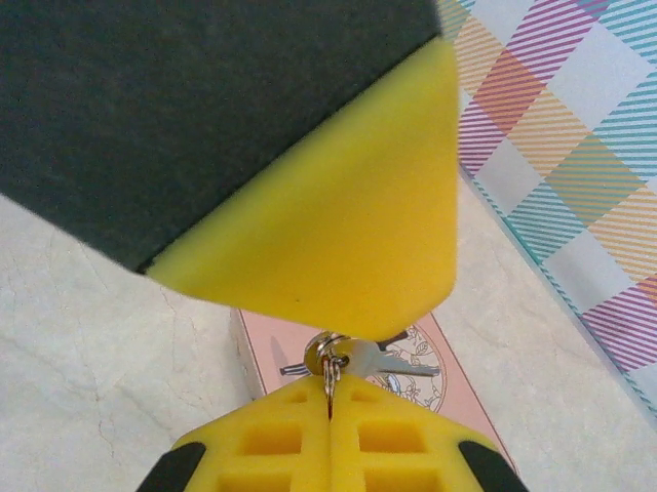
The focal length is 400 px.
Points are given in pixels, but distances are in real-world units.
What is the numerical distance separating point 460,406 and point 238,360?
8.43 inches

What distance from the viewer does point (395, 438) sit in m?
0.073

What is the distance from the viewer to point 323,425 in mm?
69

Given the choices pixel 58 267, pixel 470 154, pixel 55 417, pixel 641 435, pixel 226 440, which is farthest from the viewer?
pixel 470 154

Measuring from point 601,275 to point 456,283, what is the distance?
19.0 centimetres

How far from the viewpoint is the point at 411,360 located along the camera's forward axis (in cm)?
35.7

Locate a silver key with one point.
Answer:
(403, 362)

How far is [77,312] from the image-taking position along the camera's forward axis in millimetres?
395

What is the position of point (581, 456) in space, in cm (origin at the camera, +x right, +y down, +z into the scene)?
(28.1, 22.9, 43.6)

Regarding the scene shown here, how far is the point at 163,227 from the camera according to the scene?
0.125 feet

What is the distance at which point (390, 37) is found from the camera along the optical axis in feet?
0.115

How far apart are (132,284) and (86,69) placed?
43.3cm

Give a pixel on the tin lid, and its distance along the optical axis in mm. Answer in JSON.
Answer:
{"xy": [467, 395], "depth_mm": 351}

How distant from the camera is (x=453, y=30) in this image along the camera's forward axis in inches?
25.18

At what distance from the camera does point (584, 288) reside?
0.547 m

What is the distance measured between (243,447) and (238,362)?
13.94 inches

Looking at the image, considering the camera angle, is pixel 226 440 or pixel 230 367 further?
pixel 230 367

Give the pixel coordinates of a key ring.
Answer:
[329, 354]

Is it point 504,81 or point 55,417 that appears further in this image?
point 504,81

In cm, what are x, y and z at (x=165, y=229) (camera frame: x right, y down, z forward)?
(-1.5, -0.2, 3.8)
